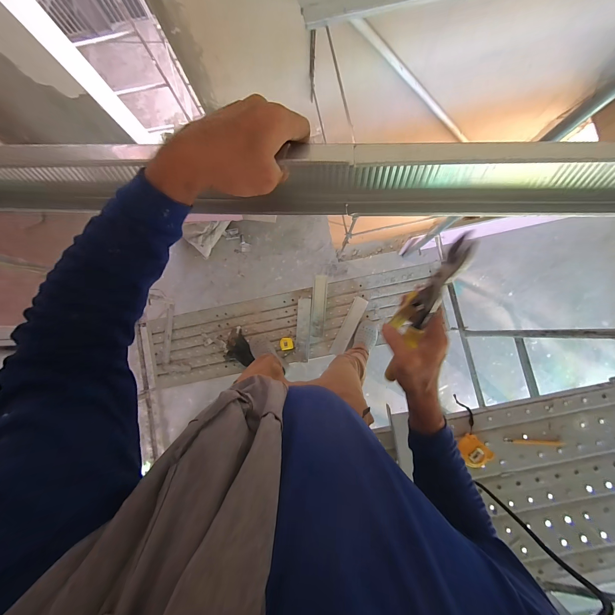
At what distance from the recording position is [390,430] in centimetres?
68.9

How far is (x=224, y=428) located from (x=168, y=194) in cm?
21.7

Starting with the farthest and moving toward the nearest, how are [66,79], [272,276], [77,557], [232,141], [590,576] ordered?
[272,276]
[66,79]
[590,576]
[232,141]
[77,557]

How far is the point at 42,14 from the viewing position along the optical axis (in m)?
1.210

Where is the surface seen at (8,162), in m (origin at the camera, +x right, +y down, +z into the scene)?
(-0.637, -0.310, 0.566)

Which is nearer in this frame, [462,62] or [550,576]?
[550,576]

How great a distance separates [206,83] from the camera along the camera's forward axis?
1.540m

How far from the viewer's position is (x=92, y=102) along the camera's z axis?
1.512 meters

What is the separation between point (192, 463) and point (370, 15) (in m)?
1.965

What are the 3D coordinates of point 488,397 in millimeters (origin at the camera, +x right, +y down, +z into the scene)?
(1206, 602, 1775)

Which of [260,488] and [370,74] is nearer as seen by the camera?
[260,488]

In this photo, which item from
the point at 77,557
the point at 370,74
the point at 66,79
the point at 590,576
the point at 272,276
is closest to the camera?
the point at 77,557

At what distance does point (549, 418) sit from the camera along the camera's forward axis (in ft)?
2.270

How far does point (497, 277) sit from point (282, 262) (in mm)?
1637

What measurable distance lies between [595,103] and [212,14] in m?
1.574

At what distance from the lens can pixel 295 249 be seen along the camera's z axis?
2.146 meters

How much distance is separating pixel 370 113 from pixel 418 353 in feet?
7.073

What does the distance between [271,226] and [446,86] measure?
1.561 meters

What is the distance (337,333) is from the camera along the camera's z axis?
59.01 inches

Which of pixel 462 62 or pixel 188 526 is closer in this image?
pixel 188 526

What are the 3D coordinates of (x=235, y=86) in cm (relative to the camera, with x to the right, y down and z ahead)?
(-41.9, -128.7, 155.0)

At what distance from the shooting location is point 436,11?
1424mm

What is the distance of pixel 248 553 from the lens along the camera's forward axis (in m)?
0.170
